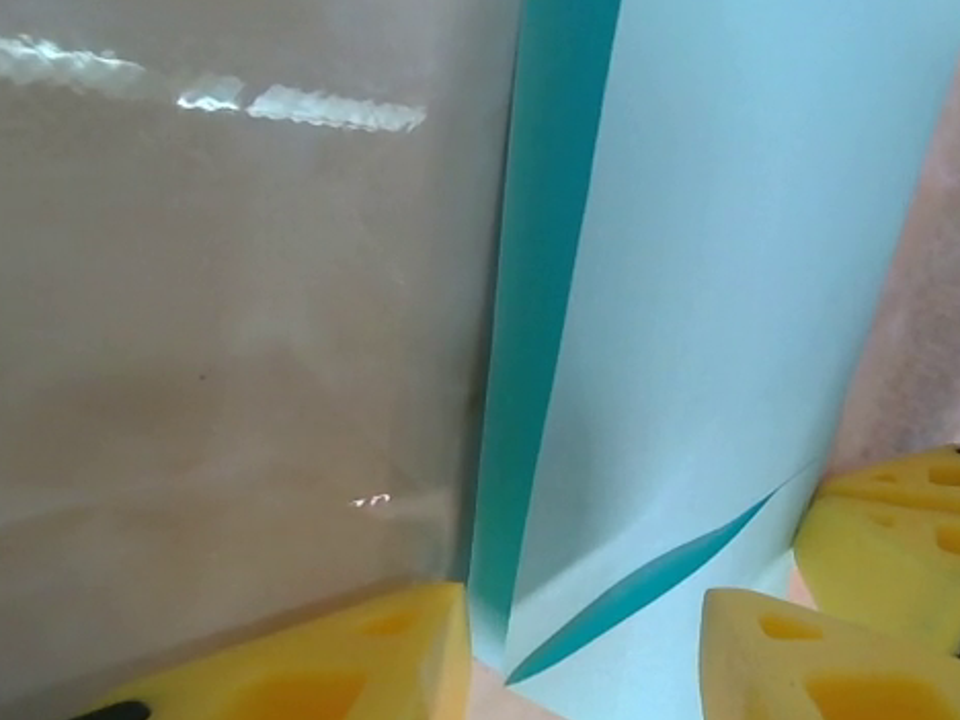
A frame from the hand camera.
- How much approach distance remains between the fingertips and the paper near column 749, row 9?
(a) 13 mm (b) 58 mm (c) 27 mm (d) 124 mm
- c
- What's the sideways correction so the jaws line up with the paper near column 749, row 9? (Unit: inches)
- right by 0.7 in
